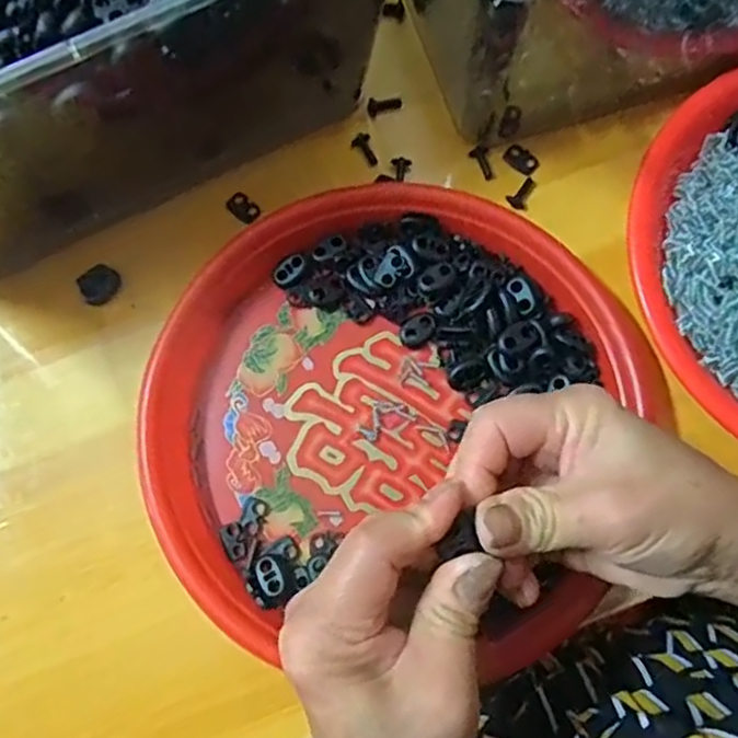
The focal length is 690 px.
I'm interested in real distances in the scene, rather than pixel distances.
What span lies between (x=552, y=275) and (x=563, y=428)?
116 millimetres

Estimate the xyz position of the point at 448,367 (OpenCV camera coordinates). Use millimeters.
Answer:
(41, -1, 354)

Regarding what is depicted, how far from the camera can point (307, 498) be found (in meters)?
0.34

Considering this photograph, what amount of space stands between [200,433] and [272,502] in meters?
0.05

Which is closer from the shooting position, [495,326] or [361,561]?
[361,561]

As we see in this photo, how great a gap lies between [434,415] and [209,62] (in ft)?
0.73

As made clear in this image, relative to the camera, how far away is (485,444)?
257mm

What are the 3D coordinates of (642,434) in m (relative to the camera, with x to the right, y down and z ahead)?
(0.099, 0.024, 0.250)

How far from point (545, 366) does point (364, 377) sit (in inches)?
3.58

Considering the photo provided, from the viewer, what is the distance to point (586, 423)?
0.26m

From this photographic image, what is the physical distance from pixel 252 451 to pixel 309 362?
5.3cm

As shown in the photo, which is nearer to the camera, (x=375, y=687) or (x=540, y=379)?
(x=375, y=687)

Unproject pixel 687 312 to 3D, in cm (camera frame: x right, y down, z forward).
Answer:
(15.8, -2.8, 34.5)

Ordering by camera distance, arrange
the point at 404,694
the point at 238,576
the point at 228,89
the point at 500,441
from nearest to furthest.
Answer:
the point at 404,694, the point at 500,441, the point at 238,576, the point at 228,89

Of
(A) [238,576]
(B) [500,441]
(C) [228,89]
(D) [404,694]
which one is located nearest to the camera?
(D) [404,694]

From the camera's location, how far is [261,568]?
1.075 ft

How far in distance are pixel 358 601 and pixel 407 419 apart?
5.43 inches

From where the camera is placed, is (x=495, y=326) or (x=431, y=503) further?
(x=495, y=326)

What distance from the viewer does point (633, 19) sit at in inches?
14.47

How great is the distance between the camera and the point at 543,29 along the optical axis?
0.36m

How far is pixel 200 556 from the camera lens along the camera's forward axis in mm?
320

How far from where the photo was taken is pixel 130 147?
374mm

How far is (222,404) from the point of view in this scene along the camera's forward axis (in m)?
0.35
